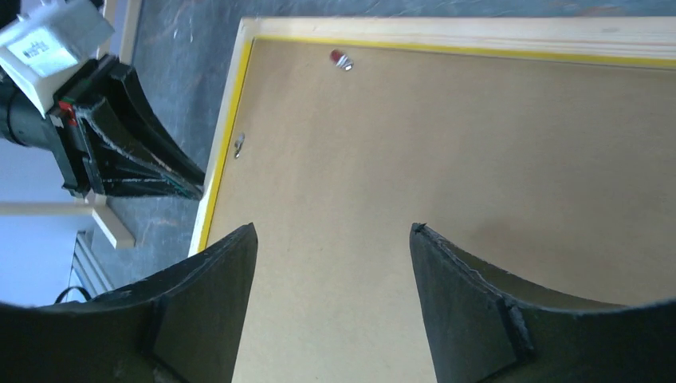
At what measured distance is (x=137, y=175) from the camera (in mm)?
300

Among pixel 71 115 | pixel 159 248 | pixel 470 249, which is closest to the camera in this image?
pixel 470 249

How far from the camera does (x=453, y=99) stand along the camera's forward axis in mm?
194

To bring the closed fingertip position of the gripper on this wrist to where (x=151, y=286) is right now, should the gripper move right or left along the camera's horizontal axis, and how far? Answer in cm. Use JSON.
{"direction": "left", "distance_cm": 4.3}

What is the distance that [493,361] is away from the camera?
0.072 m

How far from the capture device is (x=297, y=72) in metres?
0.272

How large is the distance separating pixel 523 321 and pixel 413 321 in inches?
5.93

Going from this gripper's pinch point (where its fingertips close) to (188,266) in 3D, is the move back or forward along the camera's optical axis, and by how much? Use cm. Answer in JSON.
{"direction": "back", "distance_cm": 5.3}

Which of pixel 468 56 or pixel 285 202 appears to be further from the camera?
pixel 285 202

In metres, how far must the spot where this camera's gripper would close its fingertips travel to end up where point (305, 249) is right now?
0.115

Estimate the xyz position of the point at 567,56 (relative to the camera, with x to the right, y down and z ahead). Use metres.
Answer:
(0.107, -0.063, 0.159)

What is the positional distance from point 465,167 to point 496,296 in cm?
12.5

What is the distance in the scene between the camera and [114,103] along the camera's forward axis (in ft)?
0.895

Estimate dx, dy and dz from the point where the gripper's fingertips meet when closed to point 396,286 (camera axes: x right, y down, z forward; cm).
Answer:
(3.9, 4.1, 6.1)

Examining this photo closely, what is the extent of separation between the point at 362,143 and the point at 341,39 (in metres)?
0.076

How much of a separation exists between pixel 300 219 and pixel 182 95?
0.254 m

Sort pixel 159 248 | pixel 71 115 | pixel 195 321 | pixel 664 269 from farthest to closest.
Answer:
1. pixel 159 248
2. pixel 71 115
3. pixel 664 269
4. pixel 195 321

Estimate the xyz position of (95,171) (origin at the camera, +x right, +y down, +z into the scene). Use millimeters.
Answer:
(-195, -17, 277)

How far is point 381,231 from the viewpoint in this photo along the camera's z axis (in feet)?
0.721

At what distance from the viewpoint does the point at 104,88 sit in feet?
0.853

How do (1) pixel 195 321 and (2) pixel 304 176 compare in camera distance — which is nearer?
(1) pixel 195 321

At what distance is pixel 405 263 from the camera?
0.683 feet

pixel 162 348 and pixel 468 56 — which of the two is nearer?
pixel 162 348

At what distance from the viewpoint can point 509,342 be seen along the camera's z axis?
2.56 inches

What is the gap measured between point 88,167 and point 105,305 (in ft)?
0.869

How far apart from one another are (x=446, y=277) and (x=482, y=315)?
25mm

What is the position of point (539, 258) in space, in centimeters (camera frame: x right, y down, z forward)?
(9.6, 3.1, 16.3)
